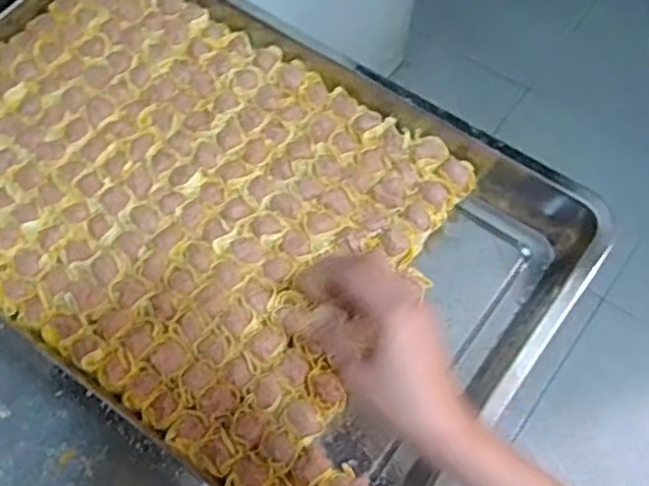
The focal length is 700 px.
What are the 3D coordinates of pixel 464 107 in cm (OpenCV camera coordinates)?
(32.1, -31.2, 171.9)

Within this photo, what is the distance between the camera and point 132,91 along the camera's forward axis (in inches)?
25.78

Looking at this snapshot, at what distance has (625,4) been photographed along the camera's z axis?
185.8 cm

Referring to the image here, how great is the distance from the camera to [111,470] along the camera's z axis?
0.513m

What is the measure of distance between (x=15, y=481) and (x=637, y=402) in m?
1.248

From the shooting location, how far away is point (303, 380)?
0.527m

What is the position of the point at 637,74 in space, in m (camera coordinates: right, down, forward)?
(0.775, -0.413, 1.876)

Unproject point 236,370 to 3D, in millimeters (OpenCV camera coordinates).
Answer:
(-68, 98, 527)

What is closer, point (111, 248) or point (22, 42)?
point (111, 248)

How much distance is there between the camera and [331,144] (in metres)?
0.635

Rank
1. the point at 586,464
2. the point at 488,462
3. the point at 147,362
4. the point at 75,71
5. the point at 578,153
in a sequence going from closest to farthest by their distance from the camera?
1. the point at 488,462
2. the point at 147,362
3. the point at 75,71
4. the point at 586,464
5. the point at 578,153

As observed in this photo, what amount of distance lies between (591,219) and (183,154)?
1.137 feet

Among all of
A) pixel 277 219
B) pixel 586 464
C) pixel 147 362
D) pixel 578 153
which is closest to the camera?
pixel 147 362

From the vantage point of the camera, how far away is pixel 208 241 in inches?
22.94

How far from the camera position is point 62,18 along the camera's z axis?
69.3 centimetres

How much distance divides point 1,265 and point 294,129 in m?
0.279

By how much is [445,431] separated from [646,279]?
4.077ft

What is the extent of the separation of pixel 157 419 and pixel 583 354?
1.131 metres

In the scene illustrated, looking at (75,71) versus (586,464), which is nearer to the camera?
(75,71)

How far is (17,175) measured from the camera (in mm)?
604

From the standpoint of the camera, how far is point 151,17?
2.285 feet

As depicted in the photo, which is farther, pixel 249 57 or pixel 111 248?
pixel 249 57

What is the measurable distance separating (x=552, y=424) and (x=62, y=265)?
1095 mm
